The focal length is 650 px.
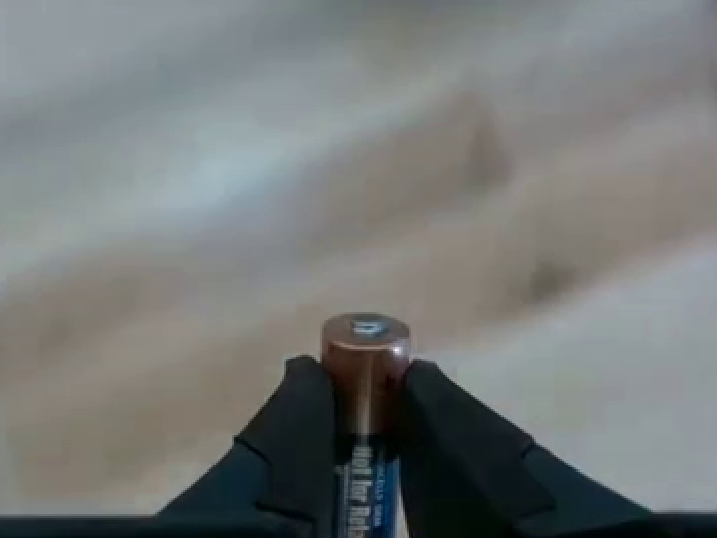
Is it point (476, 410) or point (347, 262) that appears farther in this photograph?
point (347, 262)

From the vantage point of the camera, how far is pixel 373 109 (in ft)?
0.748

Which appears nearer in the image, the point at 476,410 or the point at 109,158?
the point at 476,410

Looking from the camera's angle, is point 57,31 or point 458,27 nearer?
point 57,31

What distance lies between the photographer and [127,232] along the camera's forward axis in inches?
8.29

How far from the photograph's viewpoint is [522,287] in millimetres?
232

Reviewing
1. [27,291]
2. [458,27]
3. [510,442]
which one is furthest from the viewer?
[458,27]

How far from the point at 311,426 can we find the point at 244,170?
0.498 ft

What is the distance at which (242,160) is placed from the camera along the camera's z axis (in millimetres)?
219

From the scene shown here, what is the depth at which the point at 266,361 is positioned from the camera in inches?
8.47

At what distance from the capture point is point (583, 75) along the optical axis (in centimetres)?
24.2

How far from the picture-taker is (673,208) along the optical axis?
0.244 meters

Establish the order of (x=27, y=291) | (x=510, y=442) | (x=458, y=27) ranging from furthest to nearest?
(x=458, y=27) > (x=27, y=291) > (x=510, y=442)

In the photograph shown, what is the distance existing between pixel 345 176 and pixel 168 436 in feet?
0.345

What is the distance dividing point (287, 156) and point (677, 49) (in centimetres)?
14.8

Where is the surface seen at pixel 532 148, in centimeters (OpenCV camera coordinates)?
(6.0, -4.2, 23.7)

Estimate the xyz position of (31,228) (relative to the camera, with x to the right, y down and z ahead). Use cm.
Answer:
(-10.8, -1.3, 20.6)

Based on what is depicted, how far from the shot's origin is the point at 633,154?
0.243 metres

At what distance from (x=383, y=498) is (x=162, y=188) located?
148 mm

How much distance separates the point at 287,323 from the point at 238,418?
0.035m

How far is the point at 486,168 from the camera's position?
0.233m

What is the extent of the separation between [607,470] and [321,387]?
174 millimetres

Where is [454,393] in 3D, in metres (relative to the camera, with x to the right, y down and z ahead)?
(0.013, 0.017, 0.092)
